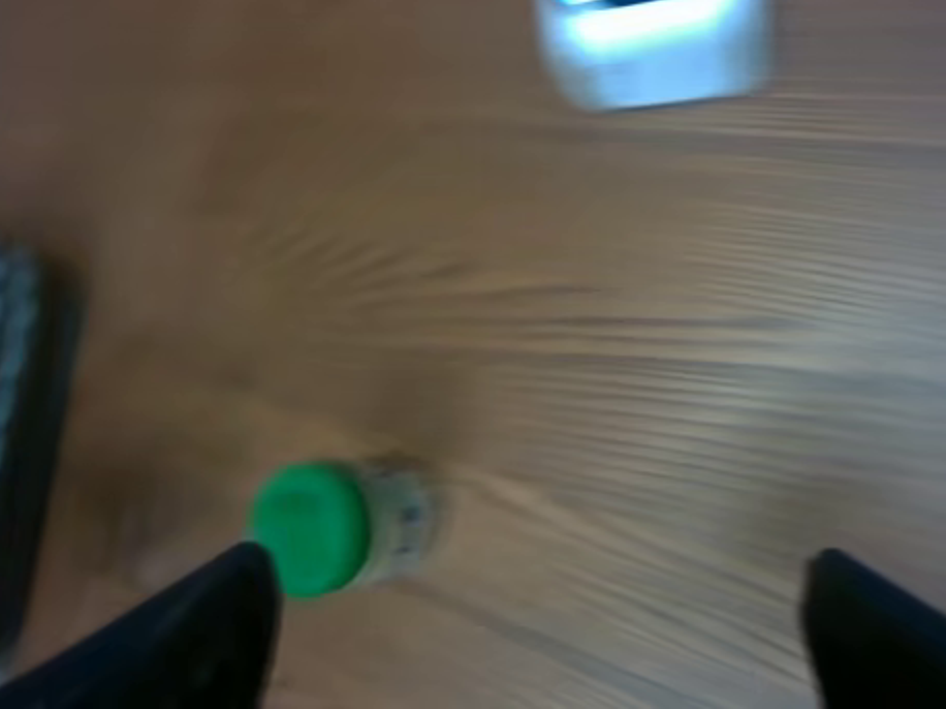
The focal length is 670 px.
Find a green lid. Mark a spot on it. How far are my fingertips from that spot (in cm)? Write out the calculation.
Where the fingertips would meet: at (544, 580), depth ≈ 9.5 cm
Green lid: at (310, 523), depth ≈ 33.2 cm
Forward = object depth − fingertip depth = 33.2 − 9.5 = 23.7 cm
Right of the fingertips ≈ -11.7 cm
Down from the fingertips ≈ 6.0 cm
Straight-line distance = √(forward² + right² + down²) = √(23.7² + (-11.7)² + 6.0²) = 27.1 cm
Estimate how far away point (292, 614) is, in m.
0.429
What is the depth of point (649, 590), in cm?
34.2
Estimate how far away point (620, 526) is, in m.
0.353
